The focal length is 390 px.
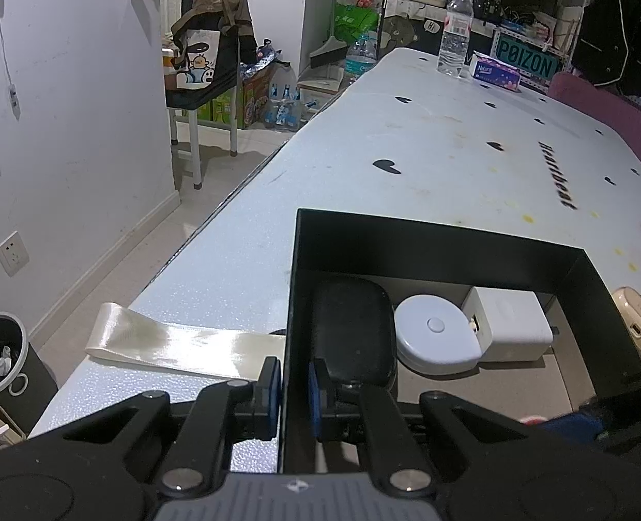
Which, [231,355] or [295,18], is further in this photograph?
[295,18]

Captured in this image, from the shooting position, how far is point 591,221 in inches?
15.61

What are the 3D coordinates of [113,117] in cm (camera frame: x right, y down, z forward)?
(-61.4, -43.9, 98.2)

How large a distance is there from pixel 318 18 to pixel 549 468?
7.789ft

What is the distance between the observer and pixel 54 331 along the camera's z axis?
0.97 metres

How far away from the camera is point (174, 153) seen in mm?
1691

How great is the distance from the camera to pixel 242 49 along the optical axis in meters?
1.42

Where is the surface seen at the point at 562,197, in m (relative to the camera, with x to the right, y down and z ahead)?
(0.314, -0.084, 0.425)

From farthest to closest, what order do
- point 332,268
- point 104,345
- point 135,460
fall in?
point 332,268
point 104,345
point 135,460

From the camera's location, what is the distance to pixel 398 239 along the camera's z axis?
0.22 meters

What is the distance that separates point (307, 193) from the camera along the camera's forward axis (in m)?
0.34

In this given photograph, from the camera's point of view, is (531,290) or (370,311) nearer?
(370,311)

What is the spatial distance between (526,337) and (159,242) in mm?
1326

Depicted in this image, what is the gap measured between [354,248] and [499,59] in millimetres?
1953

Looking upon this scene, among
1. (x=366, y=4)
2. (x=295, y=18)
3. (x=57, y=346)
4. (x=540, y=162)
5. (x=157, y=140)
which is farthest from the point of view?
(x=366, y=4)

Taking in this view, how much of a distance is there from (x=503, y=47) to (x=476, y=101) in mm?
1334

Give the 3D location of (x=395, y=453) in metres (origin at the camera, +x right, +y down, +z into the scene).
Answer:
(0.015, 0.036, 0.066)

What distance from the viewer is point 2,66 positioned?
0.56m

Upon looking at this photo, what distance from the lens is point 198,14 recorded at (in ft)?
3.58

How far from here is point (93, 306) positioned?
1.07 metres

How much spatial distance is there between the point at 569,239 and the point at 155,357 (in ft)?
1.33

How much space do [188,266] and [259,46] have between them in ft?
7.00

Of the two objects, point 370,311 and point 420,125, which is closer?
point 370,311
